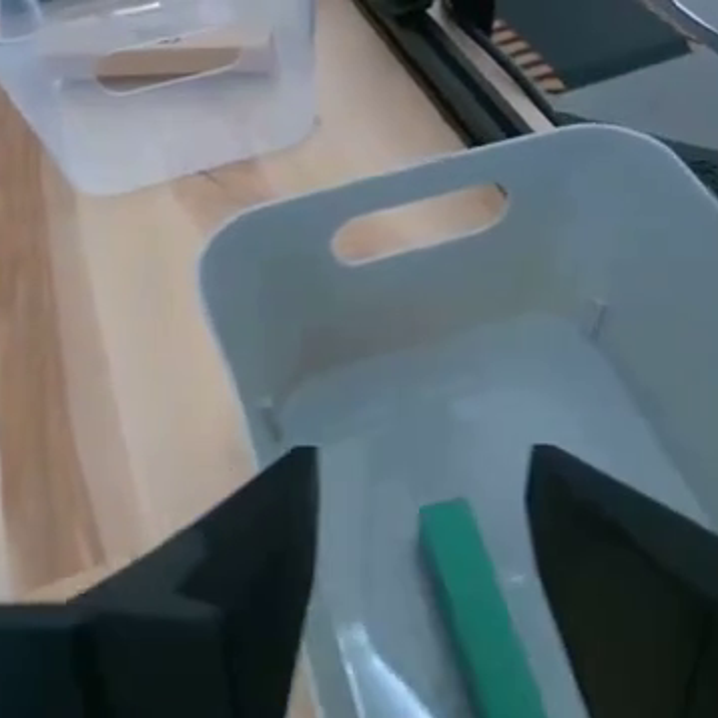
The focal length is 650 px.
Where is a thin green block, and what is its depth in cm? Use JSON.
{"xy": [504, 694], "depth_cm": 16.1}
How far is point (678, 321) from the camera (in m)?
0.194
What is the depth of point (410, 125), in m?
0.324
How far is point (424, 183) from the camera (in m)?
0.188
